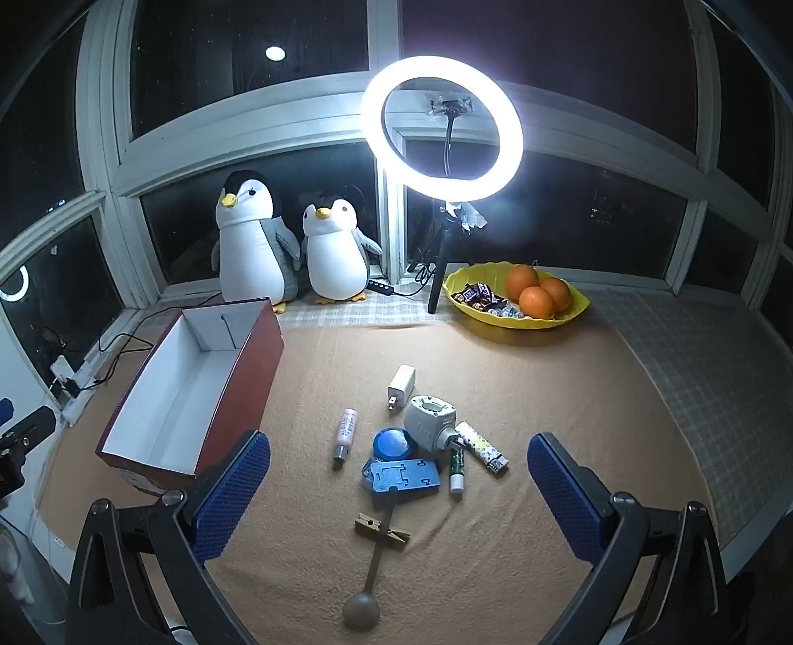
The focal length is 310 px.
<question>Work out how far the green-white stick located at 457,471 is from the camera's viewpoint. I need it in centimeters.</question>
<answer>33.0 cm.</answer>
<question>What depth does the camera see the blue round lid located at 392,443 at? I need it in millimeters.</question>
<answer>359 mm.</answer>
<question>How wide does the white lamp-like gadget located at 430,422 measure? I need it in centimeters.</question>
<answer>7.1 cm.</answer>
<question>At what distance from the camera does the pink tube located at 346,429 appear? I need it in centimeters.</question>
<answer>37.2 cm.</answer>
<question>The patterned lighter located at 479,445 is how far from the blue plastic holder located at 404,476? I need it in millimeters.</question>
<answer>103 mm.</answer>
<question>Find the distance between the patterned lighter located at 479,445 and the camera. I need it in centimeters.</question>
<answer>35.8 cm.</answer>
